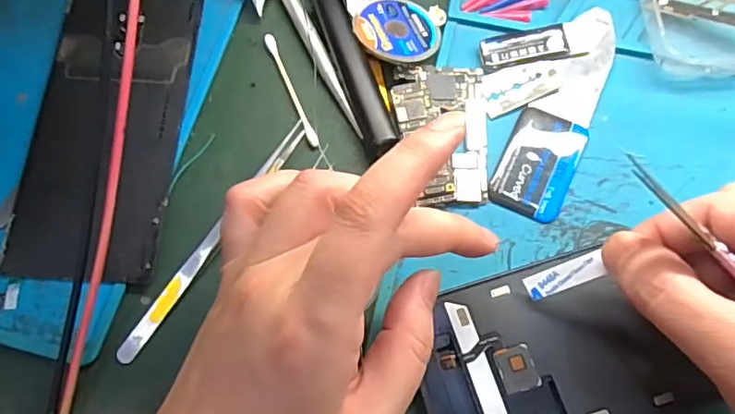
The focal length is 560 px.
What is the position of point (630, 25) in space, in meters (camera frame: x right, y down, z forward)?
(0.138, -0.096, 0.294)

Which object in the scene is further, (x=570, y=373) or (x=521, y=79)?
(x=521, y=79)

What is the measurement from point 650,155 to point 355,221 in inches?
7.08

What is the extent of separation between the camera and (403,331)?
0.642 ft

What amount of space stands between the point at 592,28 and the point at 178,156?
0.734ft

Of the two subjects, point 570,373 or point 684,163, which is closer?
point 570,373

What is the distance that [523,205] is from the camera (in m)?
0.266

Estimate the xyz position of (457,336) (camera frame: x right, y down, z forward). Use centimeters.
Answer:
(3.8, 5.5, 23.9)

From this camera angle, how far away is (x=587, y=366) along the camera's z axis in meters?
0.233

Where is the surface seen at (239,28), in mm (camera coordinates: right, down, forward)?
(-70, -98, 307)

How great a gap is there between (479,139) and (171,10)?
181 mm

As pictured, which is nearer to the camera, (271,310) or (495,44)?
(271,310)

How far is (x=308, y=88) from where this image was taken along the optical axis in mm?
292

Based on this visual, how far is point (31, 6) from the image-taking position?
319mm

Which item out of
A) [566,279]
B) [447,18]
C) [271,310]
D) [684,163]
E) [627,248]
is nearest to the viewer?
[271,310]

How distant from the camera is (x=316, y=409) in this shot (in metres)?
0.171

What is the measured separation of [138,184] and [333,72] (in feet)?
0.366

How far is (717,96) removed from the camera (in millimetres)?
282

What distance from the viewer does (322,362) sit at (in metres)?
0.166

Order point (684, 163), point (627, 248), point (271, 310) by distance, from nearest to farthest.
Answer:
point (271, 310), point (627, 248), point (684, 163)

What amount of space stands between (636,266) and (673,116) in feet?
0.394

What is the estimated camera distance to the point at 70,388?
23.6 centimetres

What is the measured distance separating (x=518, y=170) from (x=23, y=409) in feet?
0.820
